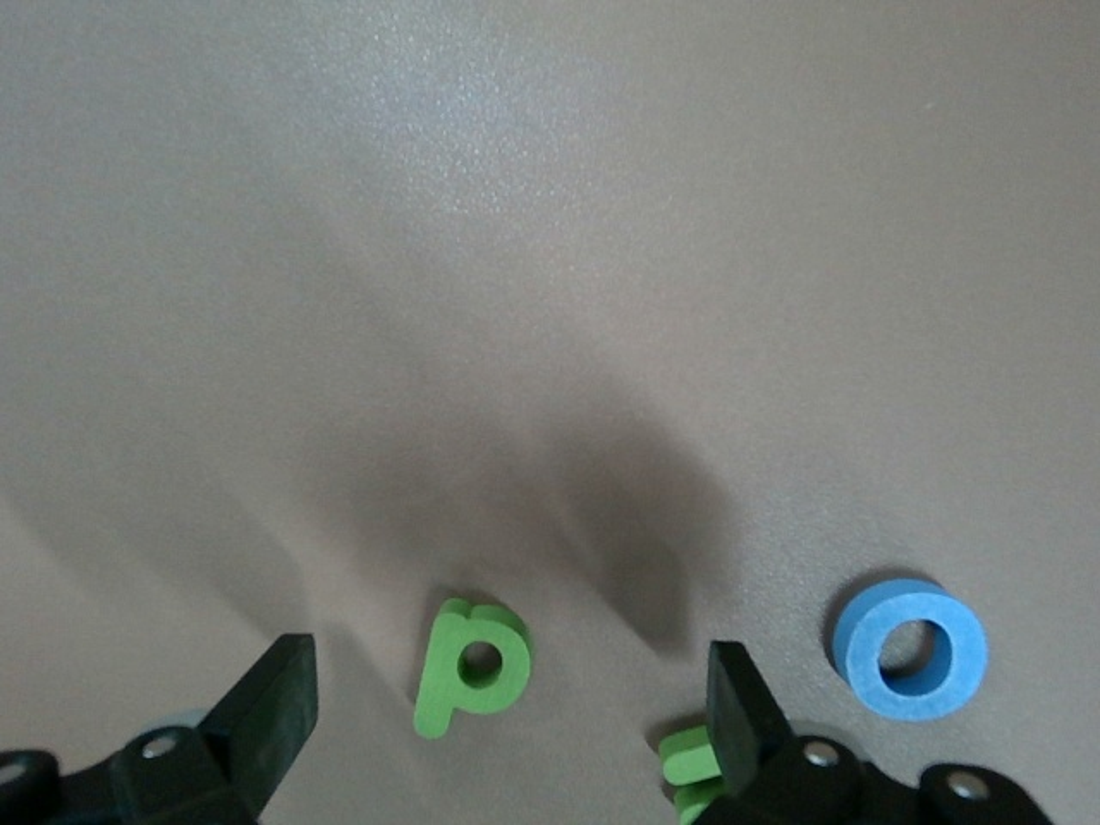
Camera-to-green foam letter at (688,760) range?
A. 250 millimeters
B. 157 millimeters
B.
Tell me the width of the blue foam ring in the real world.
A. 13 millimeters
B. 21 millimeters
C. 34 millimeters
C.
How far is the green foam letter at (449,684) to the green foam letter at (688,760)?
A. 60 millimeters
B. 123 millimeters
A.
